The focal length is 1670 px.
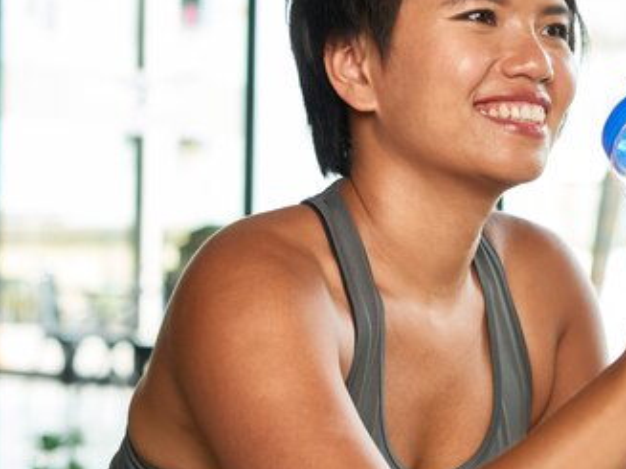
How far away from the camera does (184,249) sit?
5.49m

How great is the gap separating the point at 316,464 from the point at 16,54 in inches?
161

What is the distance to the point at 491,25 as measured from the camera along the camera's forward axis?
1.44 metres

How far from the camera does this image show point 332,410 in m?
1.29

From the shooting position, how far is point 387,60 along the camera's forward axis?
150cm

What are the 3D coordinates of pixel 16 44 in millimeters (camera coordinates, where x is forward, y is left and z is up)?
(5192, 919, 587)

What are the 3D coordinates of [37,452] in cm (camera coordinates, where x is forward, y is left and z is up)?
(528, 86, -69)

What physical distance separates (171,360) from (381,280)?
0.71 ft

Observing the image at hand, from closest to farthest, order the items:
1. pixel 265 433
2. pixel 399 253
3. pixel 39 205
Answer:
pixel 265 433
pixel 399 253
pixel 39 205

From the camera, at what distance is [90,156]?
5.31 m

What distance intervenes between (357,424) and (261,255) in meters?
0.18

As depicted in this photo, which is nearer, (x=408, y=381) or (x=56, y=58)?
(x=408, y=381)

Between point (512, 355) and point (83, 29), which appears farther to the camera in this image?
point (83, 29)

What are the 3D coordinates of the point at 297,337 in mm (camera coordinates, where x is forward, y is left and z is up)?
(1321, 12, -82)

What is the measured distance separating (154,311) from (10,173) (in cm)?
66

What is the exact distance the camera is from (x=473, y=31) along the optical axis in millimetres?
1435

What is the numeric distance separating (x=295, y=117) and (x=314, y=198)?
13.4 ft

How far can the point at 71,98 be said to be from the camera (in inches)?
208

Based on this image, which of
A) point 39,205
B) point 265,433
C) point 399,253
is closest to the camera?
point 265,433

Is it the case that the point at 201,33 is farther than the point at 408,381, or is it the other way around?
the point at 201,33

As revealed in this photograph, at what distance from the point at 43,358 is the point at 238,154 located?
38.2 inches

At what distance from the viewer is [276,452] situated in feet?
4.20

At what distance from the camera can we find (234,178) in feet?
18.5
